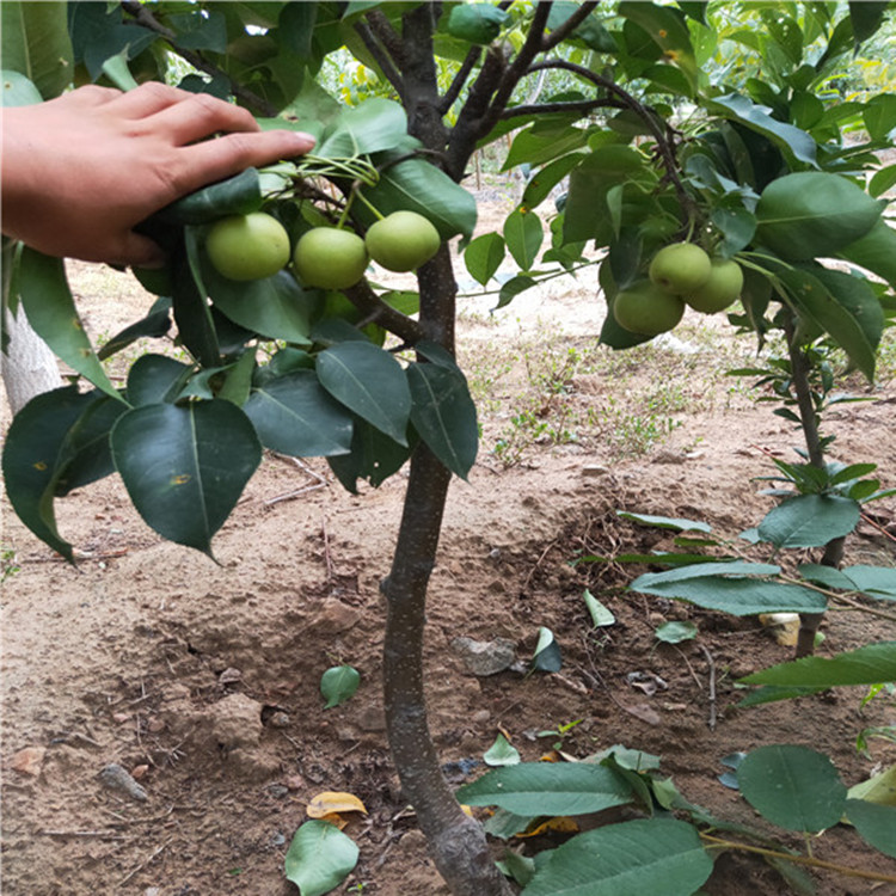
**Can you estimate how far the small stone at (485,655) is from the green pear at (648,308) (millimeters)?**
519 millimeters

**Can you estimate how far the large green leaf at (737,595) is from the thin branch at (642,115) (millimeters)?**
293 millimeters

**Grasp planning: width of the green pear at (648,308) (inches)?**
1.7 inches

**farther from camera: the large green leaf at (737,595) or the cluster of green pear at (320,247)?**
The large green leaf

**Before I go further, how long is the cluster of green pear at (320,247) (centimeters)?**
12.2 centimeters

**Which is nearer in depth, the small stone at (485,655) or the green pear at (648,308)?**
The green pear

